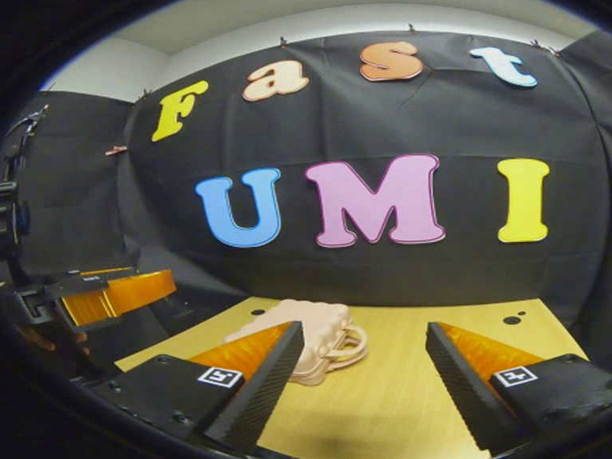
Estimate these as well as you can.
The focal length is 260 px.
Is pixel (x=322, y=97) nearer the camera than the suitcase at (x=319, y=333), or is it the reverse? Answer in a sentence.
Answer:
The suitcase at (x=319, y=333) is closer to the camera.
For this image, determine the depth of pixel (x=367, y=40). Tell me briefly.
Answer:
Somewhere near 0.61 metres.
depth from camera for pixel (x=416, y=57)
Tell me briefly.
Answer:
0.57 metres from the camera.
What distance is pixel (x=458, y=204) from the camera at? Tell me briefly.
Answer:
About 0.61 metres from the camera.
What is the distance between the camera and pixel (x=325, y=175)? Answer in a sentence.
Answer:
Its depth is about 0.73 metres.
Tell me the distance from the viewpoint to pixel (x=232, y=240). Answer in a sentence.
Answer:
It's about 0.89 metres away.
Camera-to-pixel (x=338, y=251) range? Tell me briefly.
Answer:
0.77 metres from the camera.
